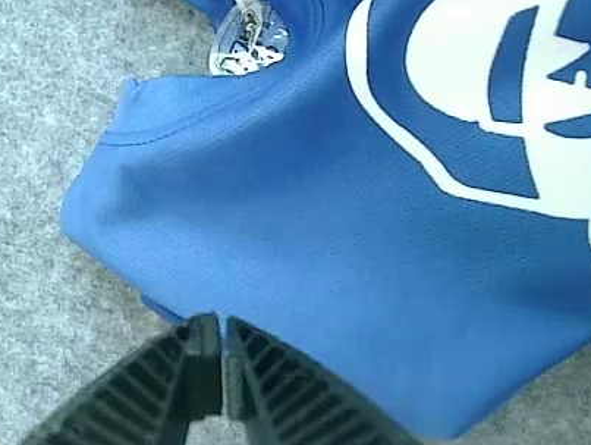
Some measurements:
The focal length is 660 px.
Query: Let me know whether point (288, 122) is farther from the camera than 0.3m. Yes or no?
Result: no
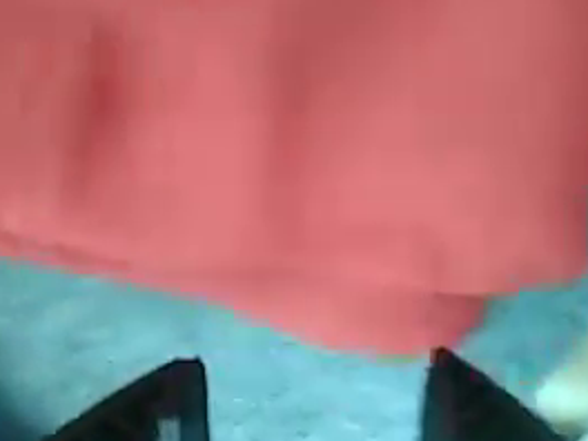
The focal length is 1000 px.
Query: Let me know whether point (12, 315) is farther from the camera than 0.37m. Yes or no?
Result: no
